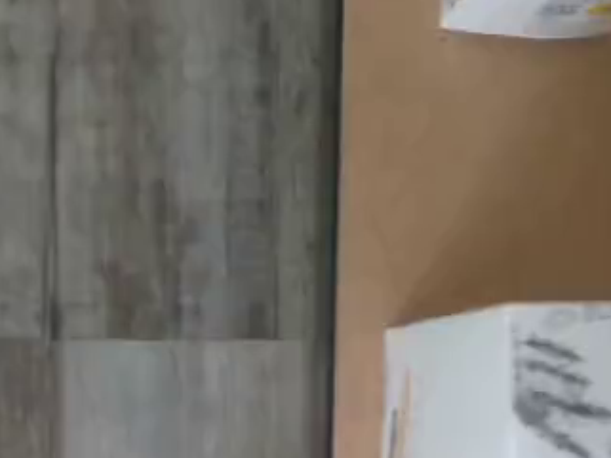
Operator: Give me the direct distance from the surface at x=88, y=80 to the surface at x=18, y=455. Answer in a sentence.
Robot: It comes to 0.145m.
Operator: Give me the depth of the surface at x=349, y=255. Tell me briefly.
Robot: Approximately 0.372m.
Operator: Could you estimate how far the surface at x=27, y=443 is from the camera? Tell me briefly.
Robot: Roughly 0.428m.
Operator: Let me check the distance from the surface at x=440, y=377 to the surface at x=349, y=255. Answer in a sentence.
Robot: I'd say 0.121m.
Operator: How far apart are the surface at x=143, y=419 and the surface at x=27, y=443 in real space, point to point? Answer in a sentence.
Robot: That's roughly 0.044m.
